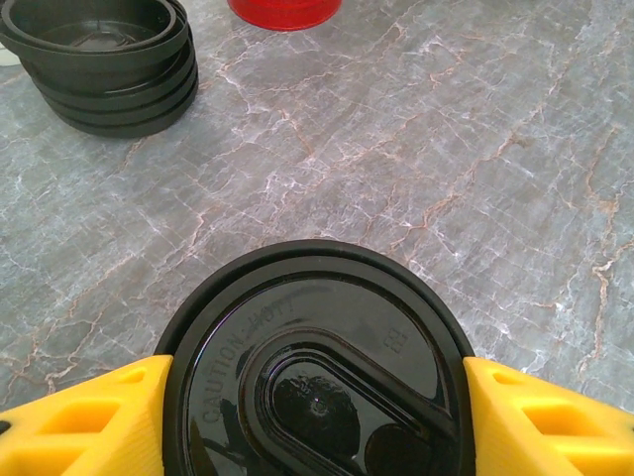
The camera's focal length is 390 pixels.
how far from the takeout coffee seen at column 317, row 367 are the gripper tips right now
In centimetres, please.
0.7 cm
